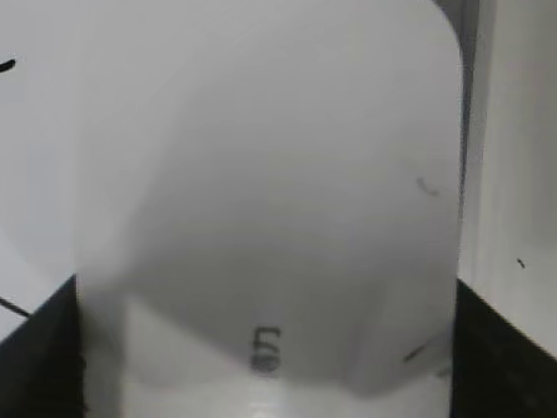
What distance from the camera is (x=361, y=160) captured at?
9.5 centimetres

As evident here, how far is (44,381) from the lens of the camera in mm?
86

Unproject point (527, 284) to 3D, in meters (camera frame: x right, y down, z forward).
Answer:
(0.083, 0.025, 0.208)

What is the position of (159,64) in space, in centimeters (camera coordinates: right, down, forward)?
(-1.8, -2.2, 9.4)

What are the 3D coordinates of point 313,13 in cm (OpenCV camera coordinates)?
(0.5, -3.0, 9.2)

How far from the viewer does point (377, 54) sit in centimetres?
9.3

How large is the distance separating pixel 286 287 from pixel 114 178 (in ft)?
0.10

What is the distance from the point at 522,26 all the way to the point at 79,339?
15.7 centimetres

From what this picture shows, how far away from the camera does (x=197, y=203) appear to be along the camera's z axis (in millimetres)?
96

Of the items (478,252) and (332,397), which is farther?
(478,252)

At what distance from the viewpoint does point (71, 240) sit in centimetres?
19.7

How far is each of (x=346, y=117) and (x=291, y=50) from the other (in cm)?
1.3

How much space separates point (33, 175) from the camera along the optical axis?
0.19m

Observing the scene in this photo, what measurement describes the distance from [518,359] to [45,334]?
68 millimetres

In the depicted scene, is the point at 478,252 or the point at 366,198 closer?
the point at 366,198

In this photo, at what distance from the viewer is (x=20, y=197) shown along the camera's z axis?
193 mm

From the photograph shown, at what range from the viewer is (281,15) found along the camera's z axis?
0.09 m

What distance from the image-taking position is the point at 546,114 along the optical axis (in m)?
0.19

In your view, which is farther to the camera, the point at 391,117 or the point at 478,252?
the point at 478,252

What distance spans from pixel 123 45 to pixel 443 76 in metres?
0.05
